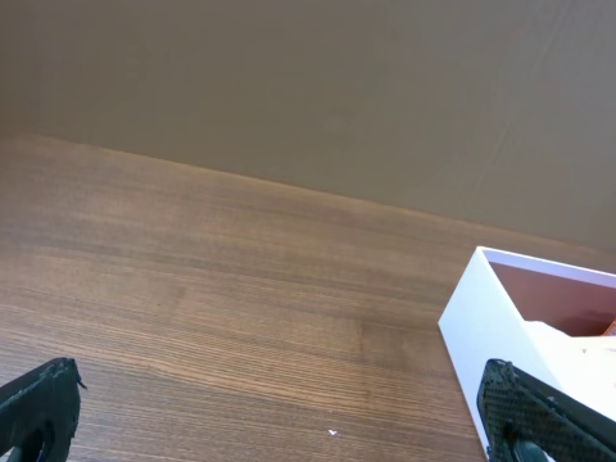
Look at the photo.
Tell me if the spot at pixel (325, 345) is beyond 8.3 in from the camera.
Yes
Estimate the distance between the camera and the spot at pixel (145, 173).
21.9 in
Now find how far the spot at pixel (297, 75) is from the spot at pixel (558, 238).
18.5 in
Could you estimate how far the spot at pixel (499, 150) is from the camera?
23.6 in
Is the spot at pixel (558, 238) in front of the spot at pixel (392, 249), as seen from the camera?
No
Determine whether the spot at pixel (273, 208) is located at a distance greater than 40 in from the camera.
No
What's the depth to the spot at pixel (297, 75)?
21.8 in
